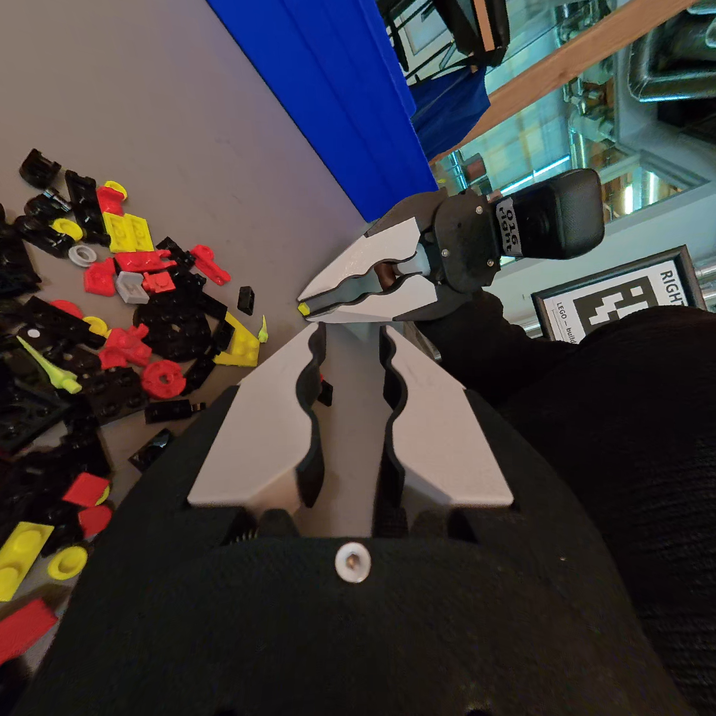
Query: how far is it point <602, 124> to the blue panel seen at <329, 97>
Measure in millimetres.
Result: 6176 millimetres
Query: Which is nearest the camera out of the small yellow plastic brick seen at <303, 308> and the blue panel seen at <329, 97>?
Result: The small yellow plastic brick
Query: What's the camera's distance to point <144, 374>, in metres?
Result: 0.115 metres
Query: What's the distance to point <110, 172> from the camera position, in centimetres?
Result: 13.2 centimetres
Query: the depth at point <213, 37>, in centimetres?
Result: 23.1 centimetres
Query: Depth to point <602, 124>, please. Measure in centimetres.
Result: 430.7 centimetres
